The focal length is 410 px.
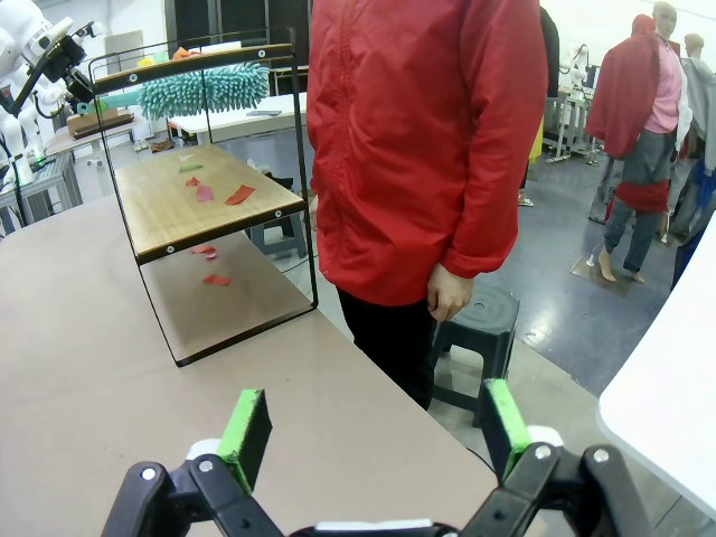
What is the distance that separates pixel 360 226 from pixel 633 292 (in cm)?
216.7

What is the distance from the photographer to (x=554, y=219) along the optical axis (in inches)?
110.43

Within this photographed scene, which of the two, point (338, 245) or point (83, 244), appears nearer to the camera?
point (338, 245)

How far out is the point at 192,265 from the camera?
26.25 inches

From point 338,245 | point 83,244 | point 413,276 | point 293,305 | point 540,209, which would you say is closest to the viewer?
point 293,305

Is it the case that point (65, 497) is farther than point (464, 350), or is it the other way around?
point (464, 350)

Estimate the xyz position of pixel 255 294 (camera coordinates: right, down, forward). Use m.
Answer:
(-0.155, 0.022, 0.594)

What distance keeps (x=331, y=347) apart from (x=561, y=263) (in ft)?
7.278

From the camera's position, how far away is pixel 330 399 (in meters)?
0.429

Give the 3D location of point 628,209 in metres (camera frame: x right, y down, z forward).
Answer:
(1.520, -0.399, 1.896)

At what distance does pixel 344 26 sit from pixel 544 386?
1505mm

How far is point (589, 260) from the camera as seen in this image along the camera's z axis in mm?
2317

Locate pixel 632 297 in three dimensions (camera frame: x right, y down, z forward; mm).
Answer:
(1612, 98, 1990)

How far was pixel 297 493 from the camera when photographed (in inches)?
13.11

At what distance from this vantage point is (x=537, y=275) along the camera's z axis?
7.160 ft

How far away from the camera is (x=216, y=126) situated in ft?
5.386

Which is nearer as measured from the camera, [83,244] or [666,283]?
[83,244]

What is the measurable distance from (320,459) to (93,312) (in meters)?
0.449

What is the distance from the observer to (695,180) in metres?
2.111

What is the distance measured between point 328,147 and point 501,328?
0.835 metres

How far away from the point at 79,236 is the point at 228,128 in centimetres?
104.7

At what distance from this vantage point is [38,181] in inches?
67.75

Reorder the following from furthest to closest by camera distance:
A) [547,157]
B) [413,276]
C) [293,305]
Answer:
[547,157], [413,276], [293,305]
